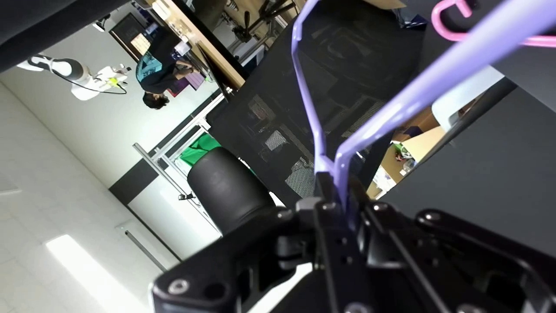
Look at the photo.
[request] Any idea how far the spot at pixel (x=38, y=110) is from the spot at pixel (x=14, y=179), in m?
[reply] Roughly 1.68 m.
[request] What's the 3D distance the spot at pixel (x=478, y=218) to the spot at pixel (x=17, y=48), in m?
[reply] Roughly 0.70 m.
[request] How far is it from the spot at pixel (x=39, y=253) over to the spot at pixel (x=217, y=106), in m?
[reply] Roughly 1.81 m.
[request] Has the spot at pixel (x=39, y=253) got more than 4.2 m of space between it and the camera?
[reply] No.
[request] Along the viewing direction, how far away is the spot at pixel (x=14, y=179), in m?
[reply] Roughly 2.93 m.
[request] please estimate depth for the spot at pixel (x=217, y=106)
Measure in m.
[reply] Roughly 2.63 m.
